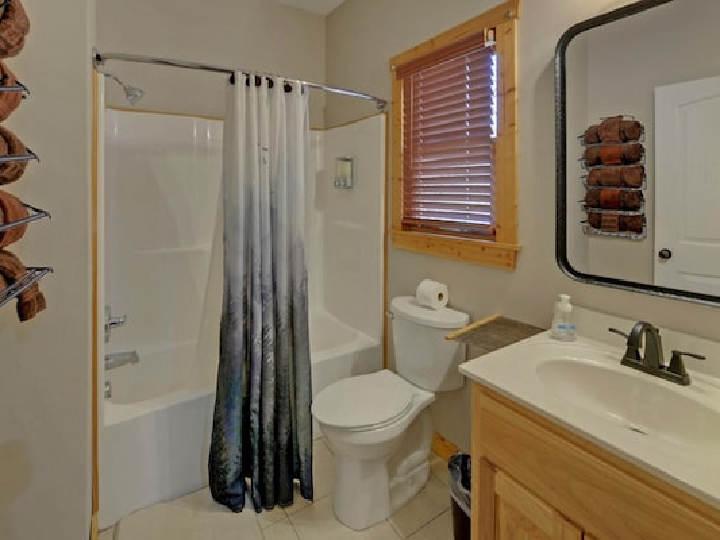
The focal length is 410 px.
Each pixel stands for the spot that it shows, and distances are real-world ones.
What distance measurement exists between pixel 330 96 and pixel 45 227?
2195 mm

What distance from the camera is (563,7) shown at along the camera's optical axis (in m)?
1.44

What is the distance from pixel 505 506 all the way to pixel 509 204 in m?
1.08

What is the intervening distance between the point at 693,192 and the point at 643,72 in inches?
15.8

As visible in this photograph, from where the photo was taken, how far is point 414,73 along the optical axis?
2.06 meters

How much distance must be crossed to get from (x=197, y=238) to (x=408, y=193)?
130cm

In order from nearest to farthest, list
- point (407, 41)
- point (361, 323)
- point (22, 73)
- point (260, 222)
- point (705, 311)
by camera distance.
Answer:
point (22, 73), point (705, 311), point (260, 222), point (407, 41), point (361, 323)

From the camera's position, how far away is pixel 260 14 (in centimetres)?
258

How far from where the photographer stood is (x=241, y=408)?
173cm

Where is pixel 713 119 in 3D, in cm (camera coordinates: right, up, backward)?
(96, 41, -113)

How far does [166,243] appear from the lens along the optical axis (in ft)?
7.80

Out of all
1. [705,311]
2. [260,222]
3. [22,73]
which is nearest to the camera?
[22,73]

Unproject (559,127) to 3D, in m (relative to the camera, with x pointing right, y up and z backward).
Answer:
(0.71, 0.51, -1.47)

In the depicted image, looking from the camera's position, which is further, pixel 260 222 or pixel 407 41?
pixel 407 41

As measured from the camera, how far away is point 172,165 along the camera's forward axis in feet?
7.67

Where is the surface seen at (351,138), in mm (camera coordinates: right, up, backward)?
(-53, 808, -2505)

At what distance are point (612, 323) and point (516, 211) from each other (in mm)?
539

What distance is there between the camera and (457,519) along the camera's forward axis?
1.51 metres

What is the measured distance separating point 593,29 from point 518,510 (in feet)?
4.91

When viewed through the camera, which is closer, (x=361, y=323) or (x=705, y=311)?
(x=705, y=311)

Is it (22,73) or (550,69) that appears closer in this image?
(22,73)

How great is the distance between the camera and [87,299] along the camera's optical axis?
1061mm

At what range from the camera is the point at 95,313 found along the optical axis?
4.73 ft
